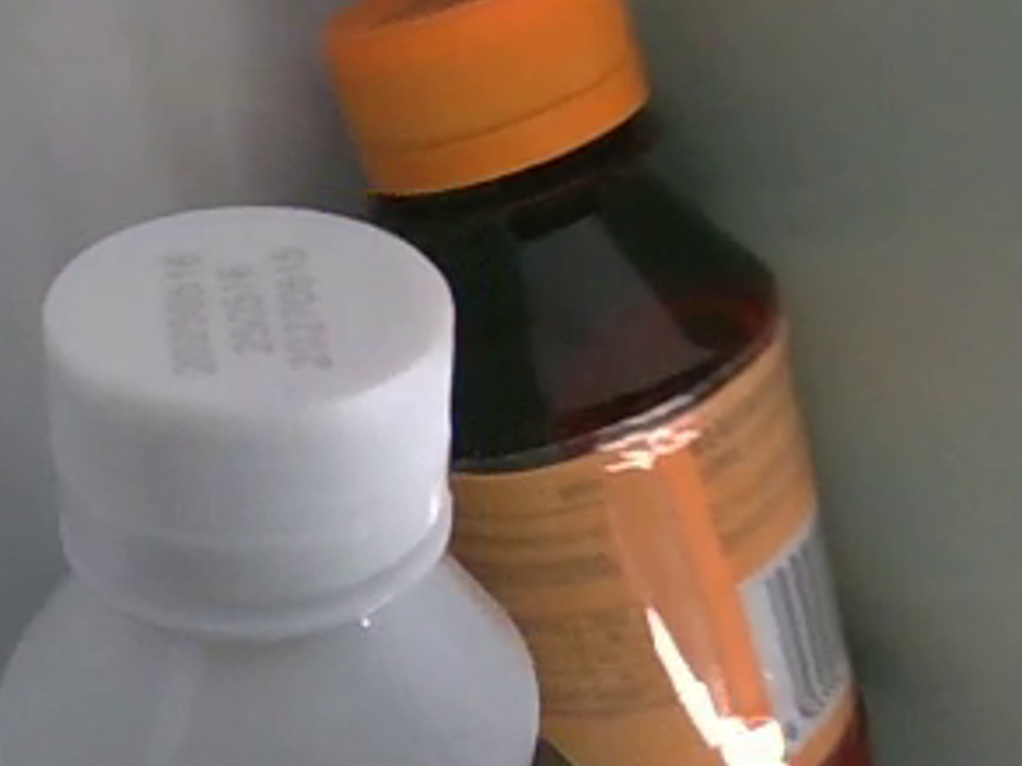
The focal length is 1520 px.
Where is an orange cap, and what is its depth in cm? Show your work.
Position in the image: (484, 57)
Endpoints: (344, 111), (629, 16)
Span in the image = √((629 − 344)² + (111 − 16)²) = 300 px
Real span ≈ 2.7 cm
Distance from the camera = focal length × real span ÷ span in the image = 1520 × 2.7 ÷ 300 = 13.7 cm
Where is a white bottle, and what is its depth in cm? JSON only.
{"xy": [267, 704], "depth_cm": 10.9}
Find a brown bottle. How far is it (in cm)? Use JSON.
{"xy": [628, 473], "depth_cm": 14.5}
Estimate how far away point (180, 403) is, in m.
0.095
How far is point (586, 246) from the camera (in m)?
0.145
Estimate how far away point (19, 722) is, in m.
0.119
